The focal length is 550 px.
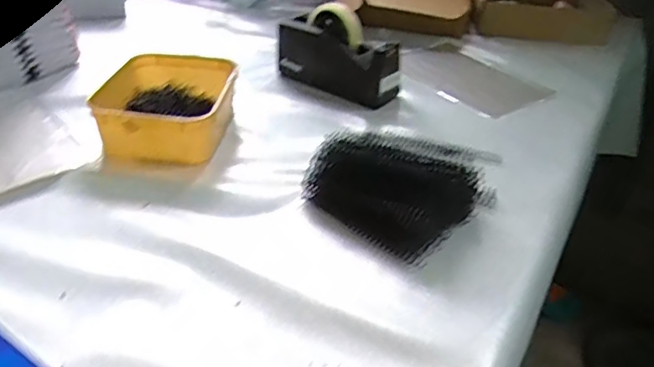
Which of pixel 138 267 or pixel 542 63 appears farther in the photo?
pixel 542 63

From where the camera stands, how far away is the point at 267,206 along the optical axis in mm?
633

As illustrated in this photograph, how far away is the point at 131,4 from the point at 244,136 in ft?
1.952

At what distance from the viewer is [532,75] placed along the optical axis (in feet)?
3.273

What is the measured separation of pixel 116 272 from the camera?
1.712ft

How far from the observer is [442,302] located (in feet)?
1.698

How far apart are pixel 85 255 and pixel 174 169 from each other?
0.177 m

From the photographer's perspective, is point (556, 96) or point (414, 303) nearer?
point (414, 303)

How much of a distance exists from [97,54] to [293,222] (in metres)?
0.619

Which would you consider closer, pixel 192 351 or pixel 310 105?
pixel 192 351

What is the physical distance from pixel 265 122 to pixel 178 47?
1.100 ft

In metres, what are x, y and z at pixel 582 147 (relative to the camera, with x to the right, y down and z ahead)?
(0.350, -0.049, 0.756)

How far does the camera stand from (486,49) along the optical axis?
1.107m

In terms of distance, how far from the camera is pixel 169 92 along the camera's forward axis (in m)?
0.757

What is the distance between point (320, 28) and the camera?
867 millimetres

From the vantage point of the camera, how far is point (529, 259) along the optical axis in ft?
1.990

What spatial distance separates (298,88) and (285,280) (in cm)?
43.8

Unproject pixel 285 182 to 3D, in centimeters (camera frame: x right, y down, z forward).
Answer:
(-5.0, -0.2, 65.9)

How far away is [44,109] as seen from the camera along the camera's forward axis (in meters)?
0.786

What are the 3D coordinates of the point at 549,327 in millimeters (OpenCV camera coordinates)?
(632, 408, 1564)

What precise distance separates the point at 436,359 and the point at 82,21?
0.966 m

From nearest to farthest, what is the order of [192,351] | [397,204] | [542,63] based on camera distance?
[192,351], [397,204], [542,63]

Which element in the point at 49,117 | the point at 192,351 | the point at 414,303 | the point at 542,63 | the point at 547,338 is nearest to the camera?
the point at 192,351
